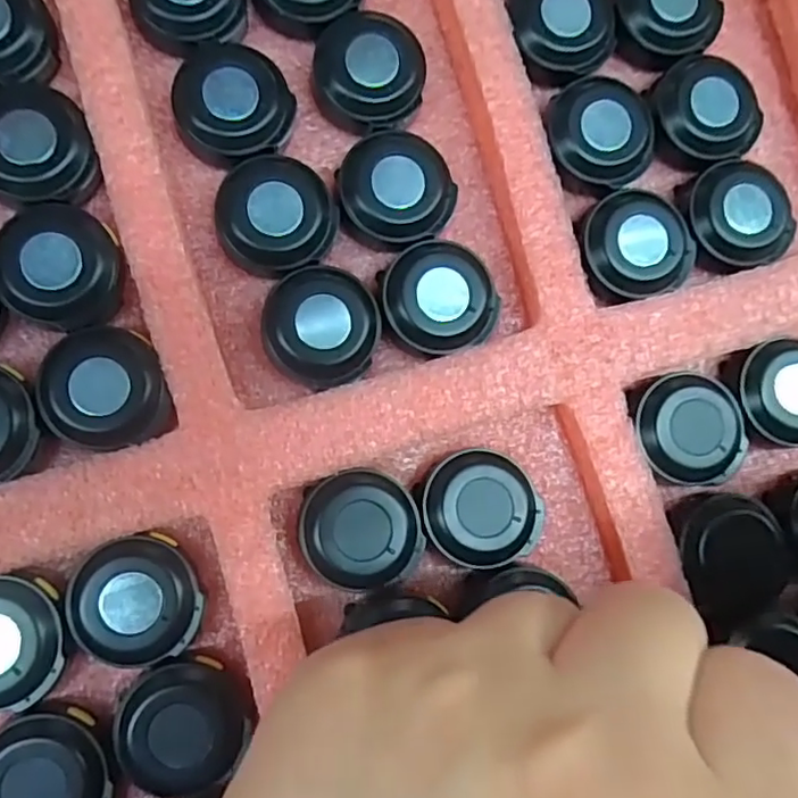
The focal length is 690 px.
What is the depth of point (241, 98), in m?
0.169
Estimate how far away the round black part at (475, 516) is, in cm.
17.4
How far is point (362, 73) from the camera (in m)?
0.175
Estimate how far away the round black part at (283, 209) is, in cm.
17.5
